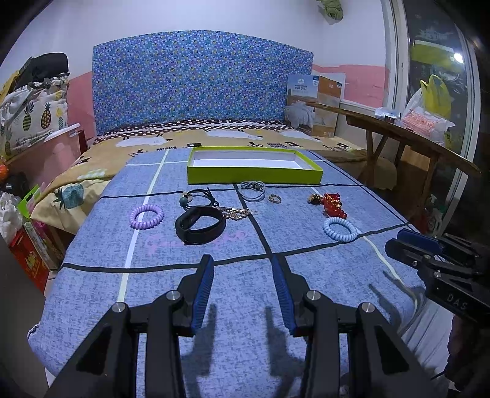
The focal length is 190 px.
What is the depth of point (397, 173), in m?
0.98
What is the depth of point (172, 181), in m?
0.35
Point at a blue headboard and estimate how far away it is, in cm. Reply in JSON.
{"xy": [167, 76], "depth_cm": 110.5}
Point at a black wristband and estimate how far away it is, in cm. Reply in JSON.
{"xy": [191, 237], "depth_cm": 21.1}
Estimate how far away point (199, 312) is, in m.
0.07
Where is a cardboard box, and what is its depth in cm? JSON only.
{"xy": [303, 87], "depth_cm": 124.2}
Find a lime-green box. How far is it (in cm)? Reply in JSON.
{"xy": [254, 160], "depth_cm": 47.3}
